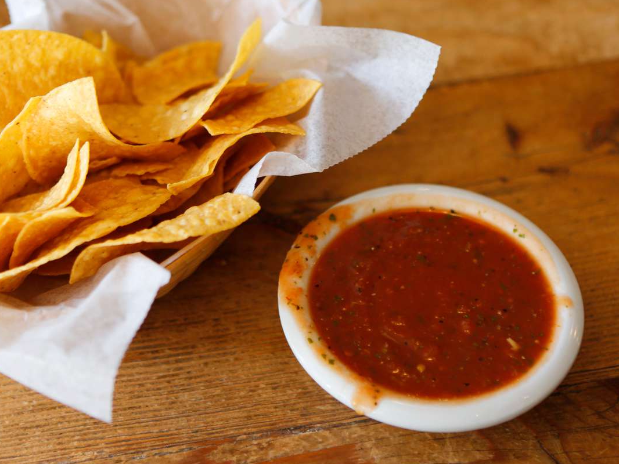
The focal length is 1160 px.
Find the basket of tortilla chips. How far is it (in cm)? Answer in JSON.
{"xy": [75, 148], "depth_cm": 43.5}
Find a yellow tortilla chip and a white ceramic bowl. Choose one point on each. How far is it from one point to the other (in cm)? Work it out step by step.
Yellow tortilla chip: at (6, 79), depth ~ 46.4 cm
White ceramic bowl: at (406, 403), depth ~ 40.2 cm
Gap in the image plane ~ 19.0 cm
Depth gap = 46.4 - 40.2 = 6.2 cm
Straight-line distance = sqrt(gap in the image plane**2 + depth gap**2) = sqrt(19.0**2 + 6.2**2) = 20.0 cm
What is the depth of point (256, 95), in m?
0.48
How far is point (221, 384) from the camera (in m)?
0.44
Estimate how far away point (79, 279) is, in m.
0.43
